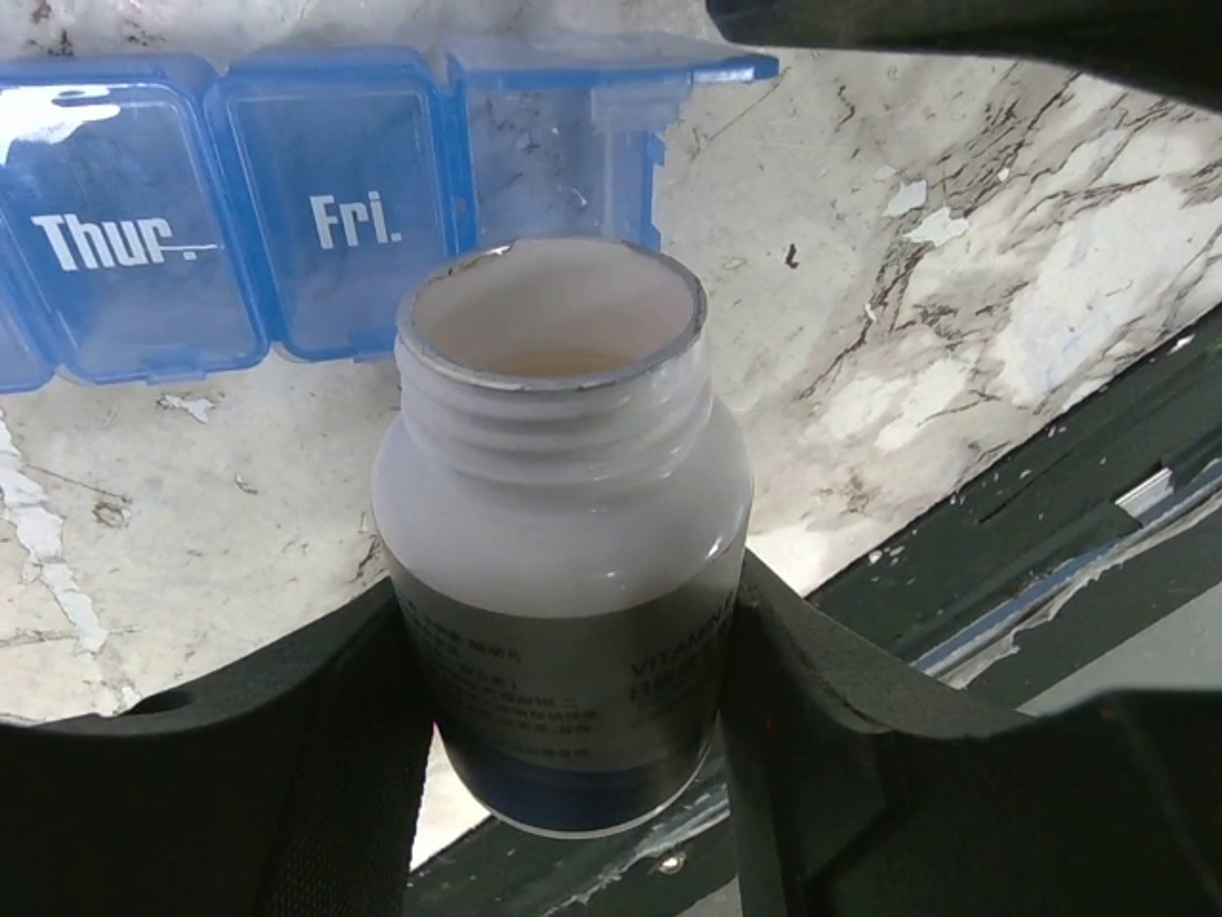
How much jaw opening does the white bottle require? In centimeters, please.
=> 4.6
Range to the lid at (117, 218)? In centimeters, please.
=> 9.2
